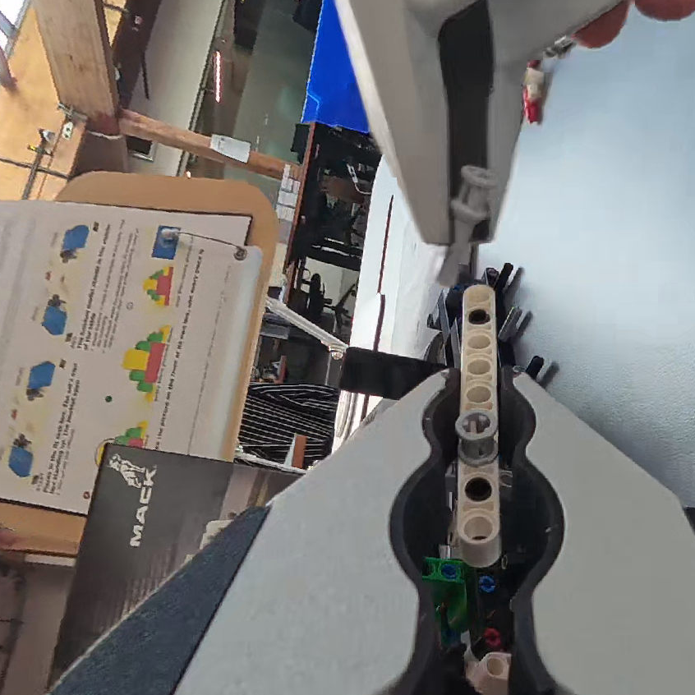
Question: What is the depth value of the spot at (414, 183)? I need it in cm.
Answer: 13 cm

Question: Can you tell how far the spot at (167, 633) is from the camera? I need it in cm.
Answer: 8 cm

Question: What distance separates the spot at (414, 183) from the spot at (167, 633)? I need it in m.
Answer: 0.09 m

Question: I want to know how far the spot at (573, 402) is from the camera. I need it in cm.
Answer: 21 cm

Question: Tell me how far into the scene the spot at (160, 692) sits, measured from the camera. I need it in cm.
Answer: 7 cm

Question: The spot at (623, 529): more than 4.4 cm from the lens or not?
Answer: yep

